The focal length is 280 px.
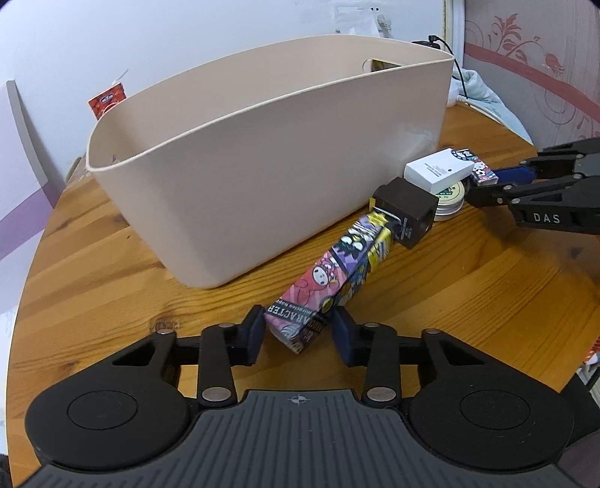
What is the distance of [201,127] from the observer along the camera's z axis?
0.105m

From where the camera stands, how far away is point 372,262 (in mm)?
181

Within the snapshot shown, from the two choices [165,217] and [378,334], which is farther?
[165,217]

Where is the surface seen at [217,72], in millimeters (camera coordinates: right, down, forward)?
(-91, -192, 257)

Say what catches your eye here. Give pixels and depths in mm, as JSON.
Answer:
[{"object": "red packet", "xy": [107, 101], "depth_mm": 293}, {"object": "long cartoon-print box", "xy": [338, 278], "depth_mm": 155}, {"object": "beige plastic bin", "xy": [270, 169], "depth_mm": 140}, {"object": "wooden table", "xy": [469, 300], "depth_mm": 163}]

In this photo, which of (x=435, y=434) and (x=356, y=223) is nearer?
(x=435, y=434)

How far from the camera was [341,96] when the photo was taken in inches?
5.10

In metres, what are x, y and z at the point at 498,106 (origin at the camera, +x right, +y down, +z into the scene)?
(0.526, -0.371, 0.535)

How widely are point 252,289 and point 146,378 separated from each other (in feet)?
0.435

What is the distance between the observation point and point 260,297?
18.8 centimetres

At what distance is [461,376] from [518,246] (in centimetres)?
18.8

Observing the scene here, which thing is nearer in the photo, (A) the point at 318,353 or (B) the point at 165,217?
(B) the point at 165,217

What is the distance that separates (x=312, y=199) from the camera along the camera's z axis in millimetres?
175

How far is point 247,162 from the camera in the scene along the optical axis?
13.0 centimetres

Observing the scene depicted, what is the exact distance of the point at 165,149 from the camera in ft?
0.338

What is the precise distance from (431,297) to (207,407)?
157 mm

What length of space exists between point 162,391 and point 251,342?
4.9 cm

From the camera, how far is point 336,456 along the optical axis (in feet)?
0.138
